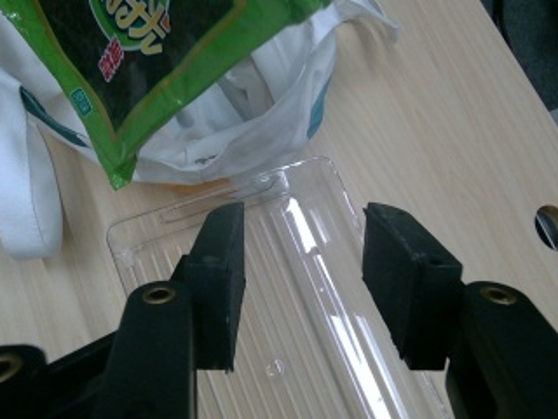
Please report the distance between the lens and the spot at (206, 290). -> 0.07 metres
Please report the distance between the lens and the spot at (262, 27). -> 0.12 metres
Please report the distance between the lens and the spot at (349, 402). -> 0.30 metres
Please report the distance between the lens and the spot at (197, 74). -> 0.14 metres
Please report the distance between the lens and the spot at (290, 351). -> 0.30 metres
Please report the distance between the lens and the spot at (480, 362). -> 0.06 metres
